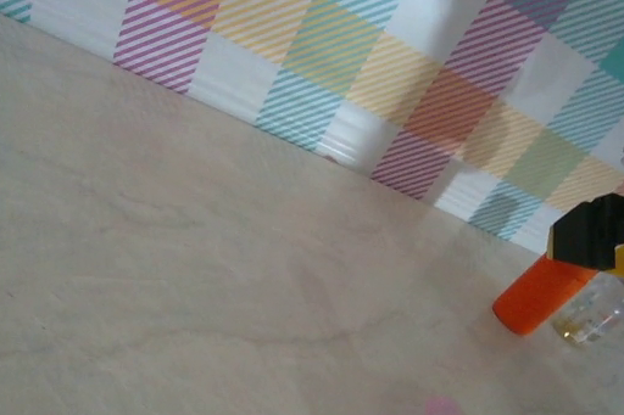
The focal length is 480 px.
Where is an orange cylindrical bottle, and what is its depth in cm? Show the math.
Location: (550, 282)
Edge pixels: (525, 271), (559, 307)
Size in the image = sqrt((559 - 525)**2 + (307 - 271)**2) = 50 px
Physical size ~ 5.2 cm
Depth = focal length * physical size / size in the image = 480 * 5.2 / 50 = 49.9 cm
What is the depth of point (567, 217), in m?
0.44
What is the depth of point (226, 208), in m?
0.44
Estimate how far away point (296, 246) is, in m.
0.45
